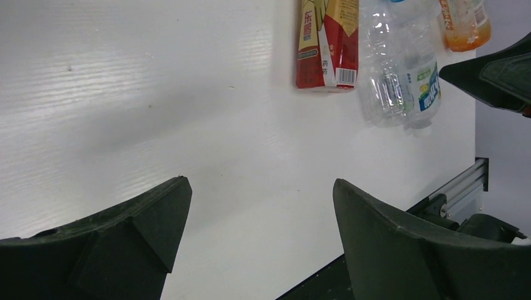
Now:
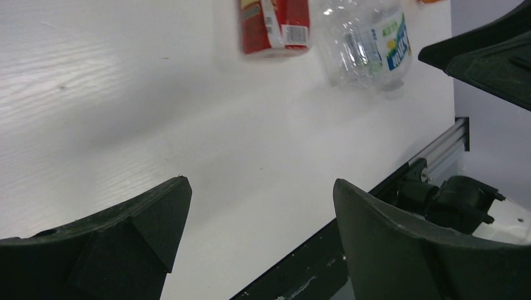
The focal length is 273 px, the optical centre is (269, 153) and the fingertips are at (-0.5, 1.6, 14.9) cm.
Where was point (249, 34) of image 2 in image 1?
[303, 71]
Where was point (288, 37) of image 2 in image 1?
[340, 78]
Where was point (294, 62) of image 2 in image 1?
[336, 98]
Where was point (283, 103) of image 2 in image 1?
[323, 133]
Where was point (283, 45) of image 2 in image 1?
[335, 84]
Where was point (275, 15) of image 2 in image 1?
[331, 59]
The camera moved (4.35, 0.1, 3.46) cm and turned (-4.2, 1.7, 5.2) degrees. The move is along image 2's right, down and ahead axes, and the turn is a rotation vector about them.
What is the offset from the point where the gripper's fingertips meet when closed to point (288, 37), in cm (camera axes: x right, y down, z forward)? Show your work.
Match in image 1: (340, 78)
Lens distortion: small
With the camera's turn undone = (340, 78) rotated by (4.2, -1.7, -5.2) degrees = (325, 51)
Shift in x = 325 - 288 = 37 px
Pixels from centre = 325 - 269 = 56 px
Depth = (focal length * move right - pixels from centre * move ahead) / shift = (273 * 4.35 - 56 * 3.46) / 37 = (1187.55 - 193.76) / 37 = 993.79 / 37 = 26.9 cm
Right of the camera = (x - centre x) * depth / focal length = (288 - 269) * 26.9 / 273 = 1.9 cm
Down from the camera = (y - centre y) * depth / focal length = (37 - 153) * 26.9 / 273 = -11.4 cm
From the fingertips = (right, down, depth) - fingertips = (1.9, -11.4, 26.9) - (-0.5, 1.6, 14.9) = (2.4, -13.0, 12.0) cm
Between the fingers? no
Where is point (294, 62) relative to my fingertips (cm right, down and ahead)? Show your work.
Match in image 1: (336, 98)
Lens distortion: small
With the camera's turn undone = (336, 98) rotated by (4.2, -1.7, -5.2) degrees = (322, 72)
Shift in x = 322 - 294 = 28 px
Pixels from centre = 322 - 269 = 53 px
Depth = (focal length * move right - pixels from centre * move ahead) / shift = (273 * 4.35 - 53 * 3.46) / 28 = (1187.55 - 183.38) / 28 = 1004.17 / 28 = 35.9 cm
Right of the camera = (x - centre x) * depth / focal length = (294 - 269) * 35.9 / 273 = 3.3 cm
Down from the camera = (y - centre y) * depth / focal length = (62 - 153) * 35.9 / 273 = -12.0 cm
From the fingertips = (right, down, depth) - fingertips = (3.3, -12.0, 35.9) - (-0.5, 1.6, 14.9) = (3.8, -13.6, 21.0) cm
Between the fingers? no
